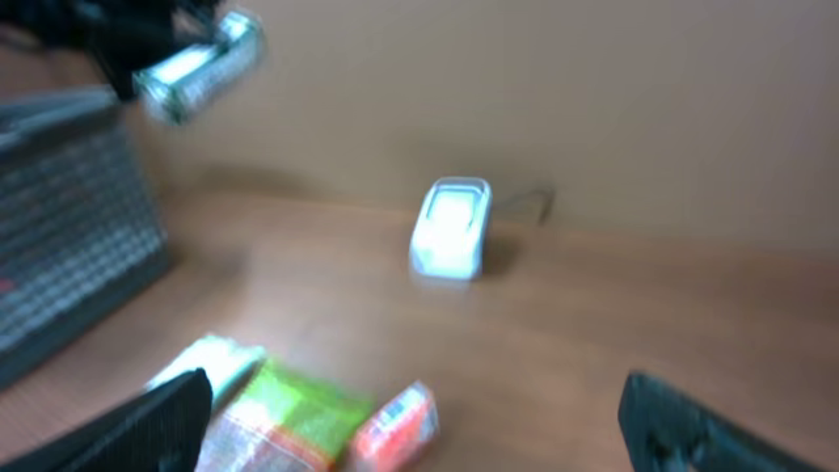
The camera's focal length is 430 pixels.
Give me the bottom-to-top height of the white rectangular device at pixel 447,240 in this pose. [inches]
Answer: 3.6
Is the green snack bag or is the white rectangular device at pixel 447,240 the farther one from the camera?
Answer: white rectangular device
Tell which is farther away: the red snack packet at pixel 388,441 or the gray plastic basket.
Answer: gray plastic basket
